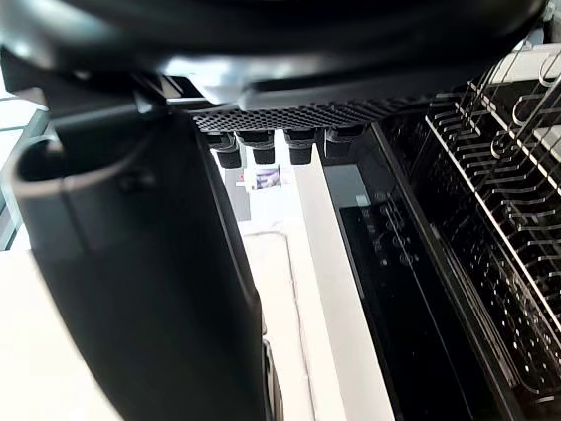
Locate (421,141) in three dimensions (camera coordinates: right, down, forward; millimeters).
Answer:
(247, -120, 518)

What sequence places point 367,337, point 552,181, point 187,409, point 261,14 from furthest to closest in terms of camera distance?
point 552,181 → point 367,337 → point 187,409 → point 261,14

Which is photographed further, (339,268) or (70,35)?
(339,268)

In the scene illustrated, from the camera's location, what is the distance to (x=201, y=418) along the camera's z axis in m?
0.063

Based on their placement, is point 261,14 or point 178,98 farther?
point 178,98

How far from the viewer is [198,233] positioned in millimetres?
57

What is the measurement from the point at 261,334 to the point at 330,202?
0.297m

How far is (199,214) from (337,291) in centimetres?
26.5

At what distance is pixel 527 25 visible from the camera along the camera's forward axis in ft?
0.150

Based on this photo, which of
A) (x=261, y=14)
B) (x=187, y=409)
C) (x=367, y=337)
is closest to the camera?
(x=261, y=14)

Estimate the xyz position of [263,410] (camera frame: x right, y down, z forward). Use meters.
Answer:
(-0.004, 0.048, 0.074)

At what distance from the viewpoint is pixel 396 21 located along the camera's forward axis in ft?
0.139

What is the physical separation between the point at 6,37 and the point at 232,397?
7.5 centimetres

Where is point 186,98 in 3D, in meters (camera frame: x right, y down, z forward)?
(-0.020, -0.024, 0.064)

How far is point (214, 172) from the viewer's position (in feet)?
0.206

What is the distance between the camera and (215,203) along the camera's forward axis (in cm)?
6.1

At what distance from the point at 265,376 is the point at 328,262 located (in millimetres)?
250

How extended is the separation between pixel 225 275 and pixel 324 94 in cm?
4.0

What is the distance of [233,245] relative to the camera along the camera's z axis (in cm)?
6.6

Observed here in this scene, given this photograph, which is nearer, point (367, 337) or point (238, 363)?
point (238, 363)

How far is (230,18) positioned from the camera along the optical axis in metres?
0.041

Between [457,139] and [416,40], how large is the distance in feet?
1.784

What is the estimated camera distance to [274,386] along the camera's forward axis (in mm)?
79
